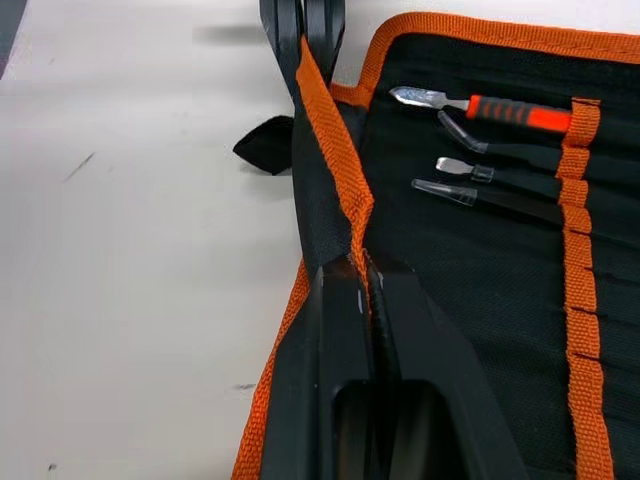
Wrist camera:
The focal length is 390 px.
Prompt: Looking at this photo, what's the depth of point x=82, y=23 in m?
Response: 0.198 m

Prompt: Say the depth of point x=157, y=270. Give it in m.
Response: 0.134 m

Prompt: Tell me: point x=598, y=197 or point x=114, y=29, which is nearer the camera?
Response: point x=598, y=197

Prompt: Please identify which of point x=370, y=313 and point x=459, y=245 is nearest the camera.
Response: point x=370, y=313

Prompt: What's the z-distance of point x=560, y=113 from the camera in m?
Response: 0.157 m

Prompt: What is the Euclidean distance between point x=459, y=245 and point x=157, y=270 in m?
Response: 0.107 m

Prompt: Give an estimate of the distance between point x=82, y=23 and point x=598, y=197. Give it in m.
Response: 0.252 m

